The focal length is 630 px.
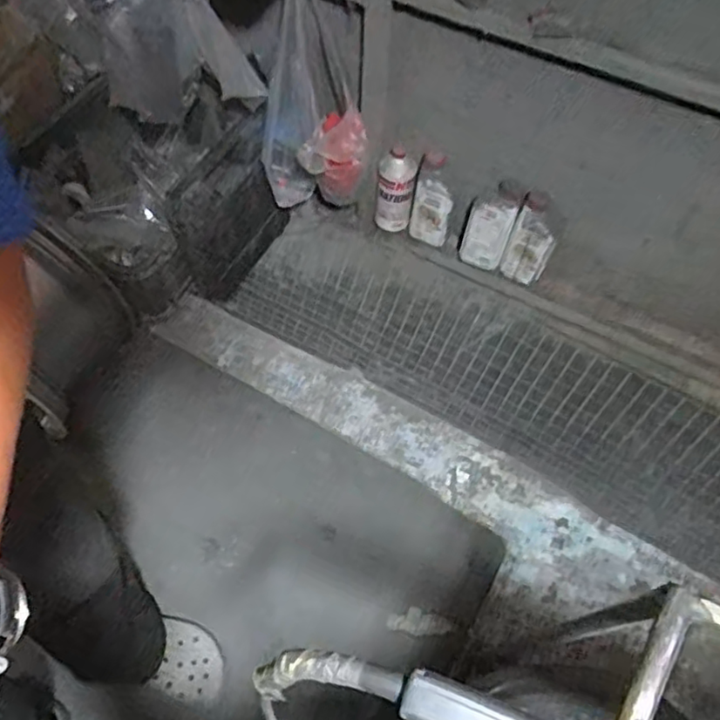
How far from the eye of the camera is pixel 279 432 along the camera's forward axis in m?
1.217

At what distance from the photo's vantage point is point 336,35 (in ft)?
3.730

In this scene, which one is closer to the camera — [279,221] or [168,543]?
[168,543]

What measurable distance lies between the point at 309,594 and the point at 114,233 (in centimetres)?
81.4

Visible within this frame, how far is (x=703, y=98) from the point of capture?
982mm

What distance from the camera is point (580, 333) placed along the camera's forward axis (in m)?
1.358

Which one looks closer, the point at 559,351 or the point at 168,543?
the point at 168,543

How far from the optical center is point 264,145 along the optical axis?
4.102ft

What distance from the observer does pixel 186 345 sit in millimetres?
1322

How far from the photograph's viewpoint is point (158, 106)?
1.229m

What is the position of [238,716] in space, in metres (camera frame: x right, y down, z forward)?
(-0.197, 0.578, 1.018)

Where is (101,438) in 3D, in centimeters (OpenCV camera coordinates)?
(-47.0, 14.2, 114.4)

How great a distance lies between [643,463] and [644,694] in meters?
0.901

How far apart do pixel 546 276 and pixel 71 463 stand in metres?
1.053

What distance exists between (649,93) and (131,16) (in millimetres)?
882

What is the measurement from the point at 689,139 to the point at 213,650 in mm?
1164

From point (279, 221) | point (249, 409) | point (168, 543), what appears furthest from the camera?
point (279, 221)

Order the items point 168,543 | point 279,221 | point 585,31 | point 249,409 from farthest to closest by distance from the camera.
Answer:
point 279,221 → point 249,409 → point 168,543 → point 585,31

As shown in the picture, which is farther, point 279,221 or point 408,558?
point 279,221

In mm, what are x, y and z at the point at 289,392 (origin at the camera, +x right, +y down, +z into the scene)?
(-145, 68, 1302)

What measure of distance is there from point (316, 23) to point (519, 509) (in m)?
0.965

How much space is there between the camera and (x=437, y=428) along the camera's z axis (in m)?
1.257

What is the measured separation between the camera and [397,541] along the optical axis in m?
1.151
